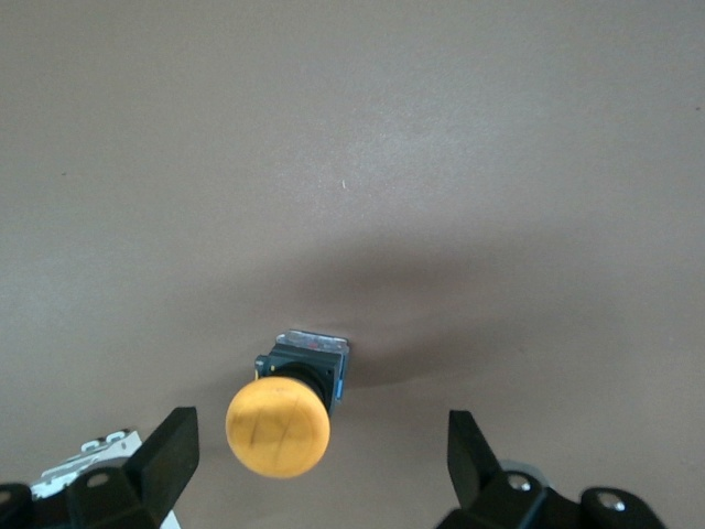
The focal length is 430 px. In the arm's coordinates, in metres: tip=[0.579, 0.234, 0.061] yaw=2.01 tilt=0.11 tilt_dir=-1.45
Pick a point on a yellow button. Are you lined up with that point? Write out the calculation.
Yellow button: at (277, 425)
Going straight down, the gripper lands at: (327, 421)
Offset right in the image ≈ -0.017 m
Offset up in the image ≈ 0.002 m
Image right, in the arm's axes = (cos(yaw), sin(yaw)) = (cos(2.01), sin(2.01)) = (-0.425, 0.905)
Image up, in the arm's axes = (-sin(yaw), cos(yaw)) = (-0.905, -0.425)
Move = offset right × image right + offset up × image up = -0.017 × (-0.425, 0.905) + 0.002 × (-0.905, -0.425) = (0.005, -0.016) m
Goal = tip + move = (0.579, 0.234) + (0.005, -0.016) = (0.584, 0.218) m
Length of the move = √(0.005² + (-0.016)²) = 0.017 m
Lined up (within 0.02 m)? 0.017 < 0.02, so yes
